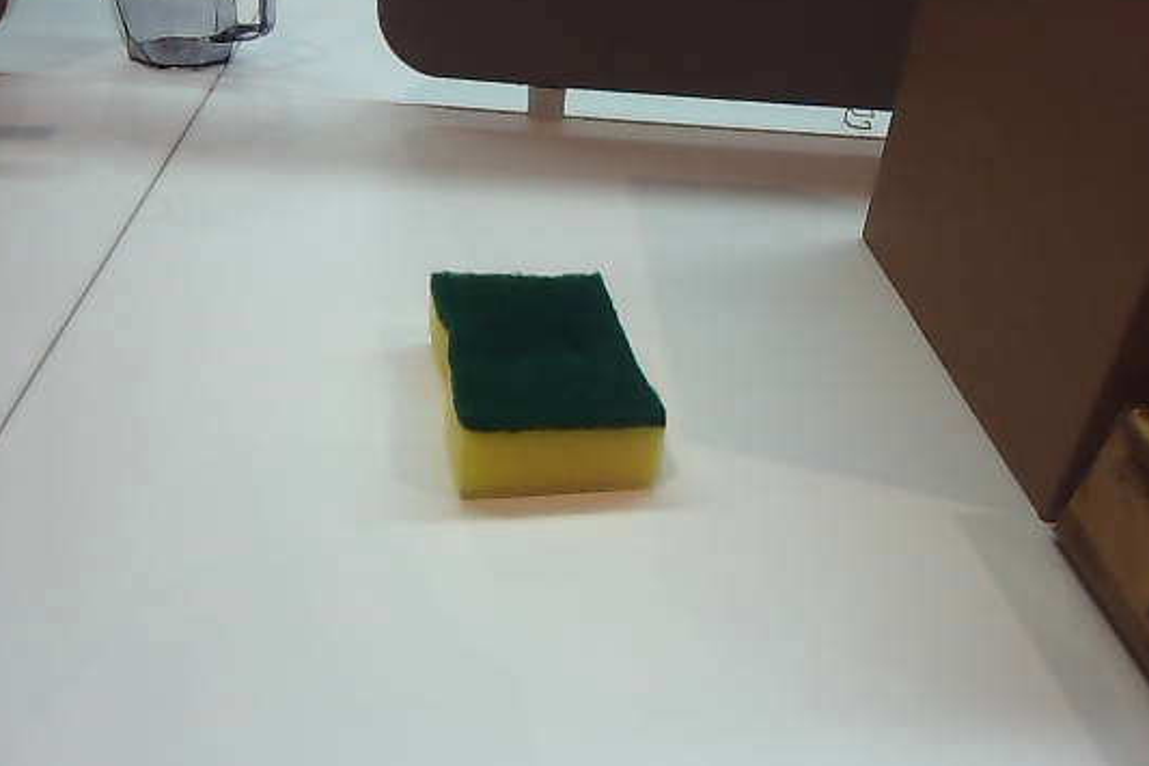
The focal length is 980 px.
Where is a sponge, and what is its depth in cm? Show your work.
Location: (548, 383)
Opposite edges: (445, 386), (645, 376)
Apparent size = √((645 - 445)² + (386 - 376)²) = 200 px
Physical size ≈ 7.0 cm
Distance from the camera = focal length × physical size / apparent size = 980 × 7.0 / 200 = 34.3 cm
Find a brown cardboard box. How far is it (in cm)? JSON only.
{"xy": [1083, 190], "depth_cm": 32.6}
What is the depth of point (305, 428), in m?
0.34
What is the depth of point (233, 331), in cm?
38.9
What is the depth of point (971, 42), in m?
0.41
